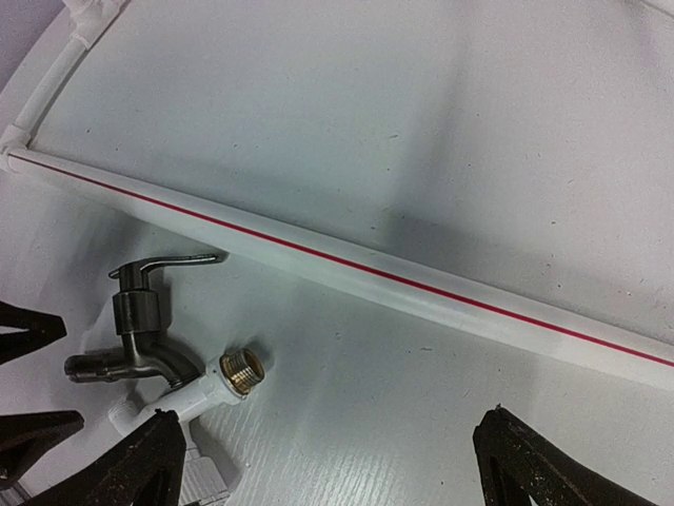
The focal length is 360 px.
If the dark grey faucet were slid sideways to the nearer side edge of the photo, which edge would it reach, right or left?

left

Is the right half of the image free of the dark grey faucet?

yes

